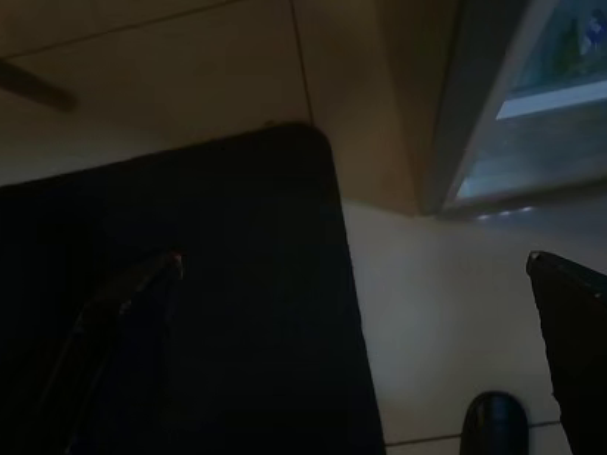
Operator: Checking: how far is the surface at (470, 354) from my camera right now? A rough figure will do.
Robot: 0.65 metres
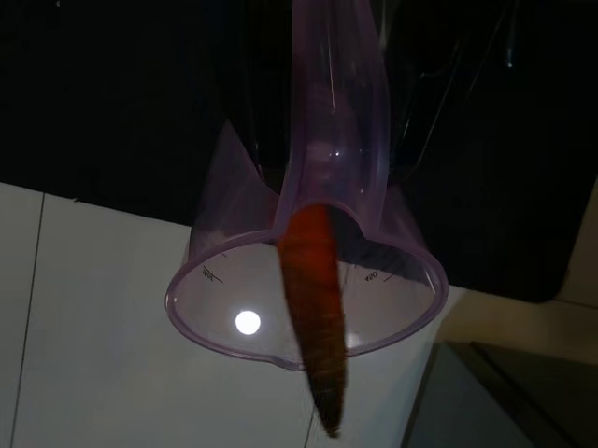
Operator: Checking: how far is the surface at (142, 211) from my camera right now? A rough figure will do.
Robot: 0.66 metres
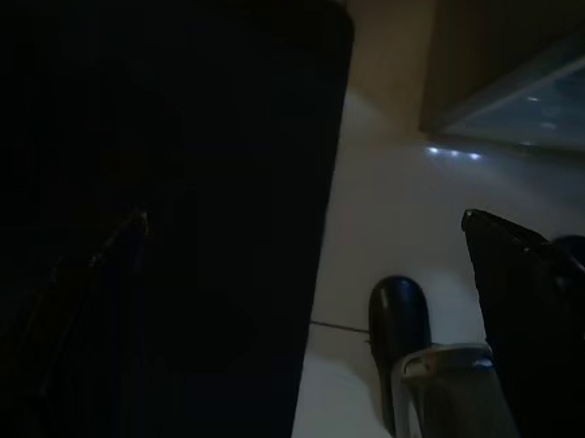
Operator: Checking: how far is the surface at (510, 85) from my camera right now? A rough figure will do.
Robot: 0.35 metres
